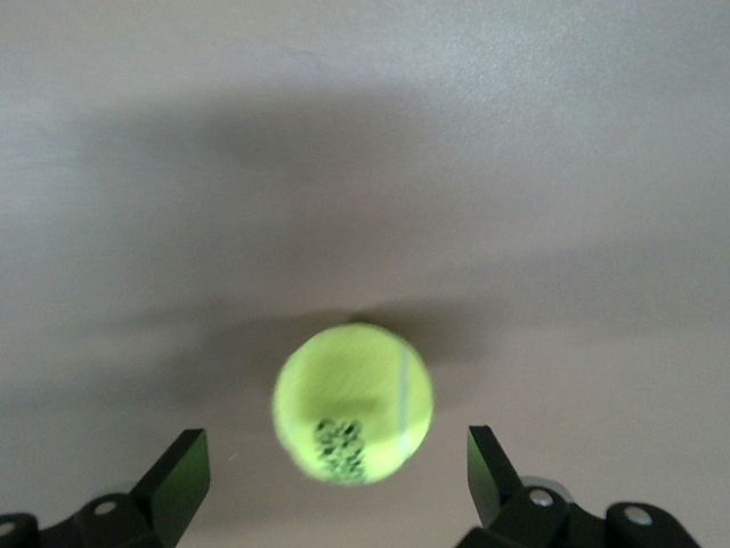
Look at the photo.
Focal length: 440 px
Question: Compute the displacement from the fingertips to the fuzzy yellow-green Wilson tennis ball in the end-effector frame. In m, please. Format: JSON Count left and up and forward as positive.
Answer: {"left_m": -0.006, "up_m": 0.012, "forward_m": 0.012}

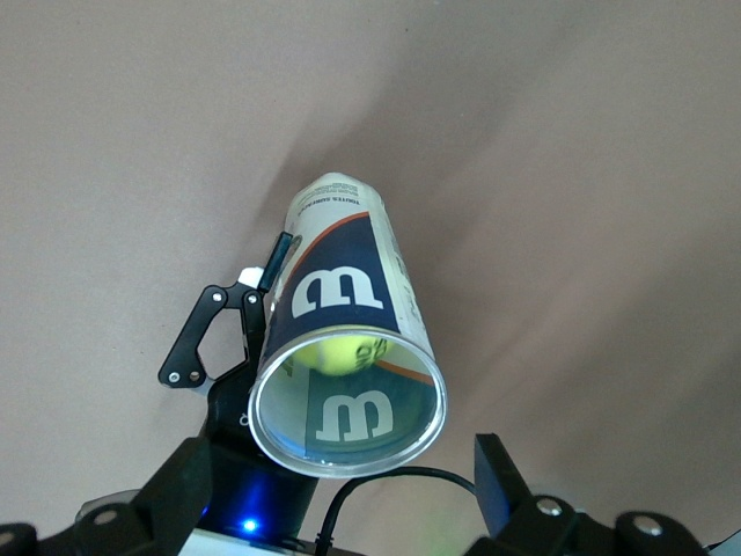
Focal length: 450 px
Question: Compute the displacement from the fingertips to the fuzzy yellow-green Wilson tennis ball in the end-effector frame. In m, please. Format: JSON Use signs: + is left and up and forward.
Answer: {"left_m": 0.005, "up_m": 0.019, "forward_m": 0.049}

